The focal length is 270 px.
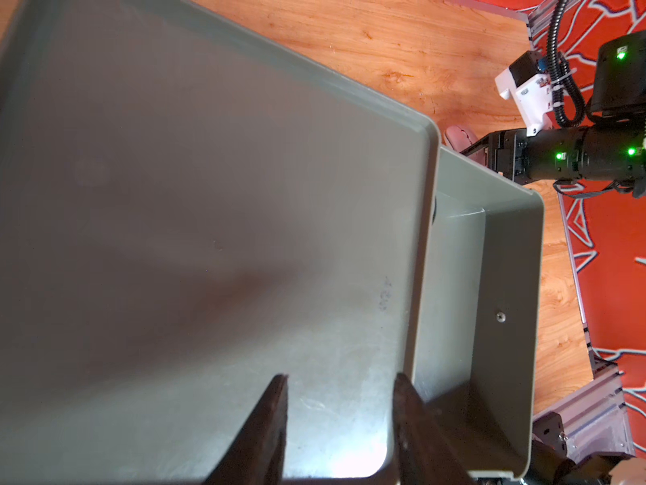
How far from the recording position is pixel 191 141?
0.415 feet

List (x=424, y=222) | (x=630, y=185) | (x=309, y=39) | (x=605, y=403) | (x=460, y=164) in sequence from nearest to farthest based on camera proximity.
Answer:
1. (x=424, y=222)
2. (x=460, y=164)
3. (x=630, y=185)
4. (x=309, y=39)
5. (x=605, y=403)

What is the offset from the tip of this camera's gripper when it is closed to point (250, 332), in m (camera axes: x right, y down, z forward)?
(-0.039, -0.009, 0.034)

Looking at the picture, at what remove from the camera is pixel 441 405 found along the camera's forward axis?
230 millimetres

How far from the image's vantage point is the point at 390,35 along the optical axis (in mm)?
428

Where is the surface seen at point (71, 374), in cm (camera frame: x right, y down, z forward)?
(-9.5, 4.7, 11.0)

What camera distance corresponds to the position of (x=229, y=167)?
131 millimetres

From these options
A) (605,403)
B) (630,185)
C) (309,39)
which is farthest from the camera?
(605,403)

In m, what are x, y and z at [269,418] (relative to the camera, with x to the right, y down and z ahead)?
(-0.014, 0.045, 0.076)

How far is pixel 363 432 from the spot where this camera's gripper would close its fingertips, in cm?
6.5

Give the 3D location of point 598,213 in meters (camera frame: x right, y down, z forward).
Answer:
(0.577, -0.056, 0.531)

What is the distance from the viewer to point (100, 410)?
112mm

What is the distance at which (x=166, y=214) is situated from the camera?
12.2 cm

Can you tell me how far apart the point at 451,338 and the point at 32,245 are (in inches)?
10.59

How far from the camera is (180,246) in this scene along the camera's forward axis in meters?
0.123

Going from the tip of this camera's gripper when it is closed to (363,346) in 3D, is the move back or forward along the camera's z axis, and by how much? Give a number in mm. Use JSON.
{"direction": "forward", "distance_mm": 50}

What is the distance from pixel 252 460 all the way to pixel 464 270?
23.5cm

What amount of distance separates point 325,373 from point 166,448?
0.071 m

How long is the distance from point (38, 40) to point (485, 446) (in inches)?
13.29

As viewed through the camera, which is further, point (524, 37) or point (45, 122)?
point (524, 37)

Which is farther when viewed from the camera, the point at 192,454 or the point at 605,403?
the point at 605,403

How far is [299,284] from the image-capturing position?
13.8 cm

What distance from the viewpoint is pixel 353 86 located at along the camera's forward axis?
0.486 ft

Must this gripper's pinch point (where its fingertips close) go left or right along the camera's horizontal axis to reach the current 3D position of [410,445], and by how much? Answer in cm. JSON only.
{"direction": "right", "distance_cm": 1.7}

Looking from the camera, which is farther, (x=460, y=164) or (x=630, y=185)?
(x=630, y=185)

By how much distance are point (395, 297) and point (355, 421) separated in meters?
0.064

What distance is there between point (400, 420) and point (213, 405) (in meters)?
0.084
